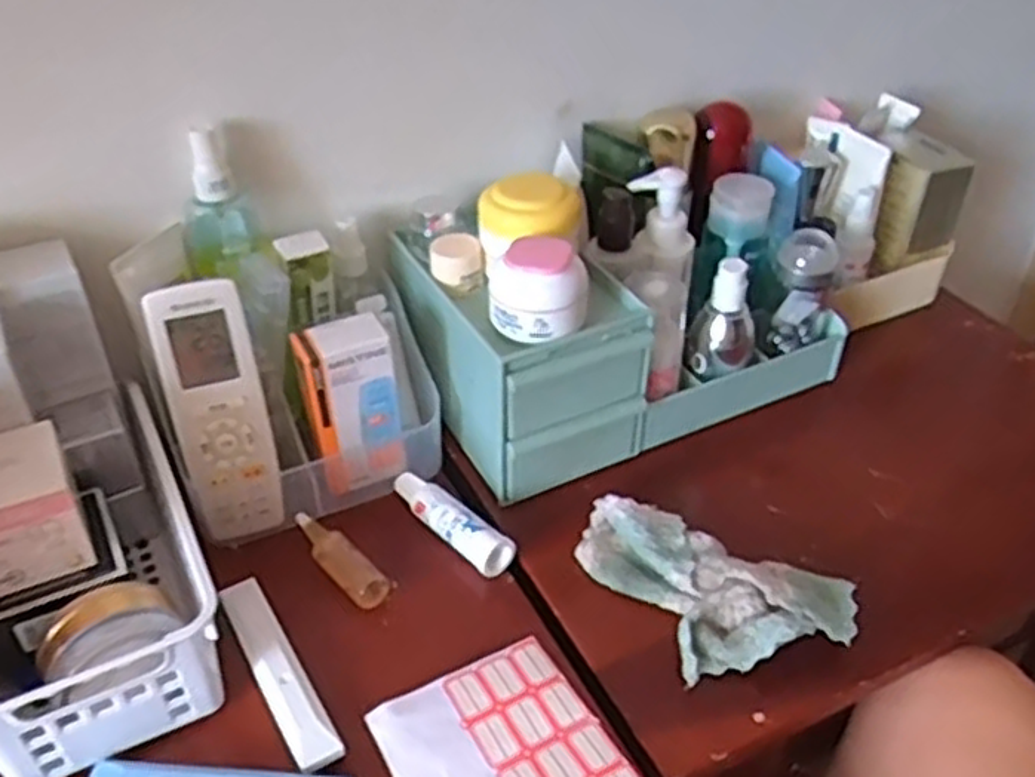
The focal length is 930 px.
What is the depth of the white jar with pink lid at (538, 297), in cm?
55.1
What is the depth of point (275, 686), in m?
0.49
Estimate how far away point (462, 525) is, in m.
0.57
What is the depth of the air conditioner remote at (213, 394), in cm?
55.5
